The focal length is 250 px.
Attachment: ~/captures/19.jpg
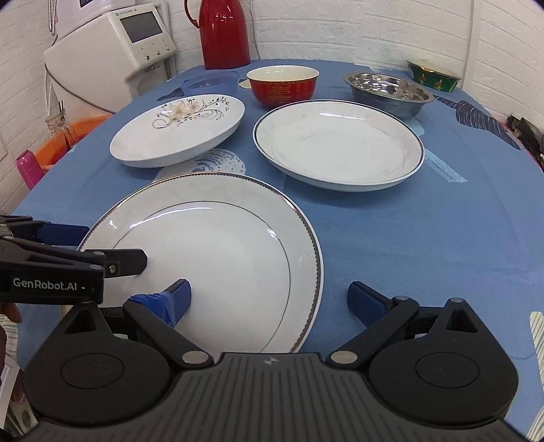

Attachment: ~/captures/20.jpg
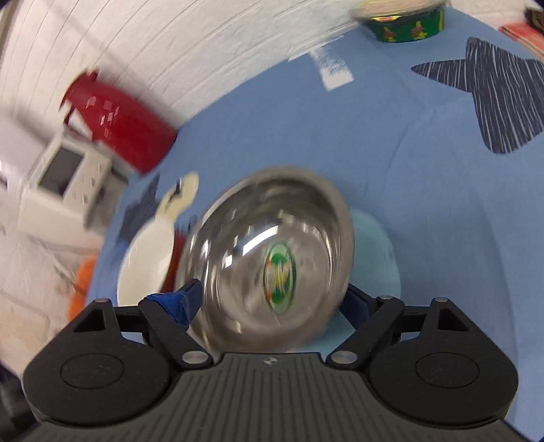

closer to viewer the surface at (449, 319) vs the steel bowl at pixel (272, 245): The surface at (449, 319)
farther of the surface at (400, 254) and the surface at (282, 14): The surface at (282, 14)
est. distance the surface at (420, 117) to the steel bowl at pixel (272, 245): 0.18 metres
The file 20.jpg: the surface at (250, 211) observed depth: 0.15 metres
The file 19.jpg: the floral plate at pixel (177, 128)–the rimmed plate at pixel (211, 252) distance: 0.23 metres
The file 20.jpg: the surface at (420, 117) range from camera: 0.19 metres
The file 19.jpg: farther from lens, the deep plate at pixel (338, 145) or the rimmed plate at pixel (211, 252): The deep plate
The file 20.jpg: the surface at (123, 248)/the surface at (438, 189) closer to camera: The surface at (438, 189)
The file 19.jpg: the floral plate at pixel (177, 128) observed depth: 0.32 metres
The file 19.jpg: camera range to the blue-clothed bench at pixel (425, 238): 0.18 metres
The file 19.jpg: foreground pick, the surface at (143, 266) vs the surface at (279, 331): The surface at (279, 331)
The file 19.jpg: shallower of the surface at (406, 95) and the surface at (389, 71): The surface at (406, 95)
